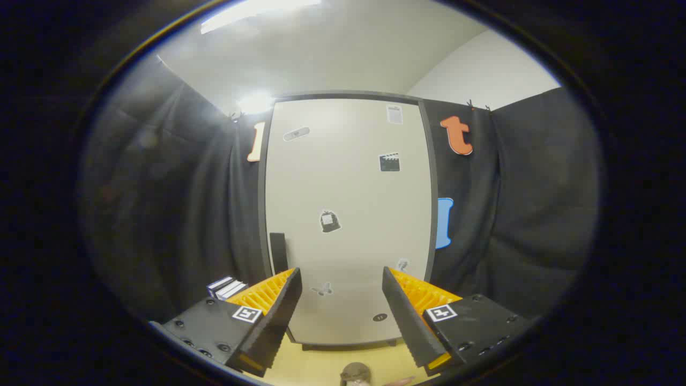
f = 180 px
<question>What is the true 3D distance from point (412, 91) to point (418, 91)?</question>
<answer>Around 16.0 cm.</answer>
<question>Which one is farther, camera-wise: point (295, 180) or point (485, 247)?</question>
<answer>Probably point (485, 247).</answer>
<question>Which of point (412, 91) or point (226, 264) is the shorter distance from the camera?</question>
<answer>That would be point (226, 264).</answer>
